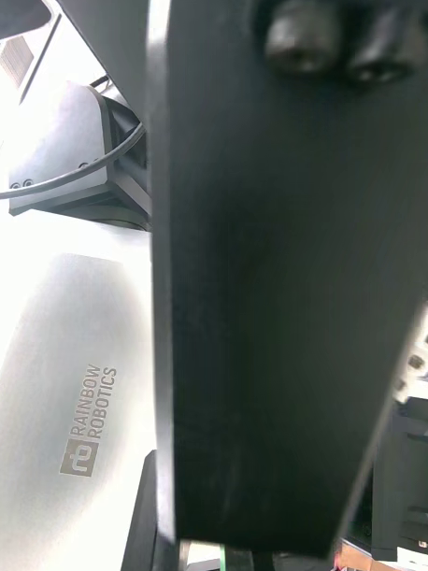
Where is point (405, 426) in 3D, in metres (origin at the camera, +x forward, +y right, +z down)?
(0.323, 0.168, 0.124)

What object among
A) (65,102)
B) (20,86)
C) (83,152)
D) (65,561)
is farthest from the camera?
(20,86)

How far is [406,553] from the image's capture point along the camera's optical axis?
1.095 ft

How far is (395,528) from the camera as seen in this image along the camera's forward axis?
29.2 cm

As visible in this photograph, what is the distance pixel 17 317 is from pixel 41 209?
10.9cm

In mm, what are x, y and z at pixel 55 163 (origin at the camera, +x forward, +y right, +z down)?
(275, -120, -93)

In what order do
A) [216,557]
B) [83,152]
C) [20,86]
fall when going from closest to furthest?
[216,557] < [83,152] < [20,86]

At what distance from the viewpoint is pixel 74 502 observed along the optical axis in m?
0.18

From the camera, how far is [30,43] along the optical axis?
254.1cm

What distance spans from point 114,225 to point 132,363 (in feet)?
0.42

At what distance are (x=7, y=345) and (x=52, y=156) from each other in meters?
0.16

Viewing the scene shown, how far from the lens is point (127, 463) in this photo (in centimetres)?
19.9

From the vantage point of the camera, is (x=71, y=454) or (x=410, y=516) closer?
(x=71, y=454)

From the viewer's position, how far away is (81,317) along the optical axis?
20.9 centimetres

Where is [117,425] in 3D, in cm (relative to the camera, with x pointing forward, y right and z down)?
(20.2, -5.4, 7.8)

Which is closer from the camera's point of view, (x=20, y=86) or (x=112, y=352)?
(x=112, y=352)

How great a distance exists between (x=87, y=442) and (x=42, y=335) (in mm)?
62

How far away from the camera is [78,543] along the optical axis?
18.2 cm

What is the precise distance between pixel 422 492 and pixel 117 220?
1.114ft

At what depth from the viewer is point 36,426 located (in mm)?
187

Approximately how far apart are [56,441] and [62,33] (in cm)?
347.9

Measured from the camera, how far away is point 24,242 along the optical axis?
0.23 meters
